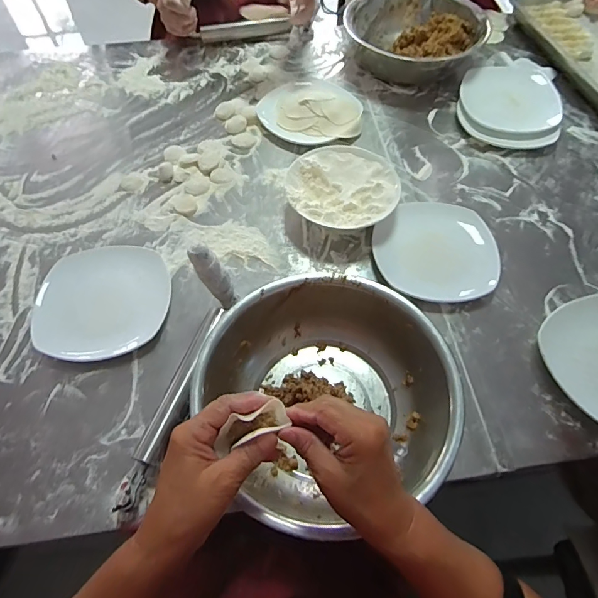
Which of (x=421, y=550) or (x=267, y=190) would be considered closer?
(x=421, y=550)

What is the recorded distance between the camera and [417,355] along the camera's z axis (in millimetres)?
494

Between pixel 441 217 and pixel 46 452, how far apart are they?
0.620m

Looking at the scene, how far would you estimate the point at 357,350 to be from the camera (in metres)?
0.547

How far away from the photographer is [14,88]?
0.851 metres

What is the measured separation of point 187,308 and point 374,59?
0.629m

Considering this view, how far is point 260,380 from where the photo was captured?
0.526 m

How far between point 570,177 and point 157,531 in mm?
792

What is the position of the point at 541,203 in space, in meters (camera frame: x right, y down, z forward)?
(0.395, -0.155, 0.683)

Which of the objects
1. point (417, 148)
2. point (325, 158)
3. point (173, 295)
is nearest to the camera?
point (173, 295)

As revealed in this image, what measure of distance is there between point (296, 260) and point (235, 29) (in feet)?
2.021

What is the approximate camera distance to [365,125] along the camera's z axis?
0.788 m

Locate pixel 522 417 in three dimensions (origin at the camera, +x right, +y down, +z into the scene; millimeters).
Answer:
(272, 144, 510)

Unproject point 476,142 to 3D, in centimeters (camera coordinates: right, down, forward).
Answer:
(32.4, -28.5, 76.5)

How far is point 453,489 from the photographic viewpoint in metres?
0.861

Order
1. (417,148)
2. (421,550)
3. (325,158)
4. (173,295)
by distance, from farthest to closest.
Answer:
(417,148)
(325,158)
(173,295)
(421,550)

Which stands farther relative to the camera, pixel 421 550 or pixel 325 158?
pixel 325 158

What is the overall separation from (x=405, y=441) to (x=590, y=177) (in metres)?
0.576

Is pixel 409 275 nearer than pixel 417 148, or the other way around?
pixel 409 275

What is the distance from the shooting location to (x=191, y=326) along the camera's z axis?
1.878 ft

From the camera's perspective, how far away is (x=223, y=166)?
725mm

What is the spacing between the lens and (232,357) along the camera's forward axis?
1.652ft

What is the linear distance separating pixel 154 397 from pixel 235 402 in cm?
22.4
